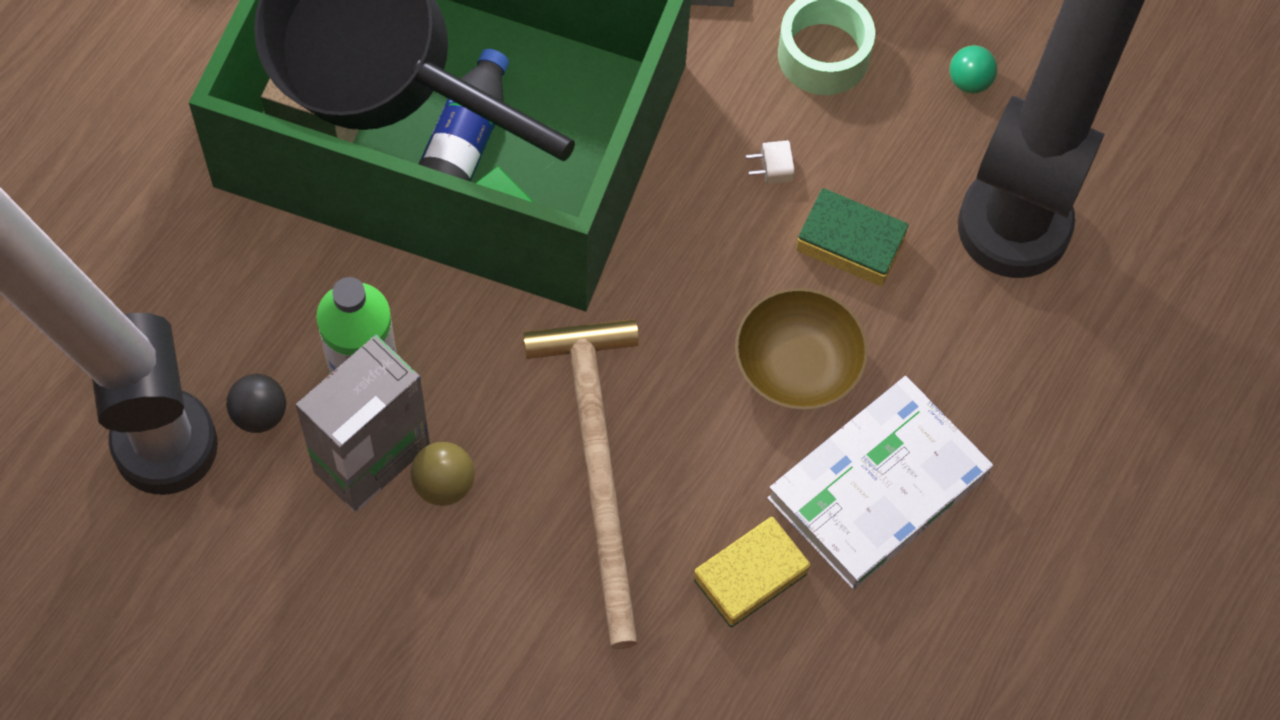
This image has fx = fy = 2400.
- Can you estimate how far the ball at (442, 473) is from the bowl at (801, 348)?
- 38 centimeters
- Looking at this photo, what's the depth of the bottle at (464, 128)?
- 239 centimeters
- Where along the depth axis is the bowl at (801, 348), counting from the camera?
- 236 centimeters
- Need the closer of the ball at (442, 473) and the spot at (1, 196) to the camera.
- the spot at (1, 196)
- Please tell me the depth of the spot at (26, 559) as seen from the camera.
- 225 centimeters
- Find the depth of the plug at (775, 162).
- 242 centimeters
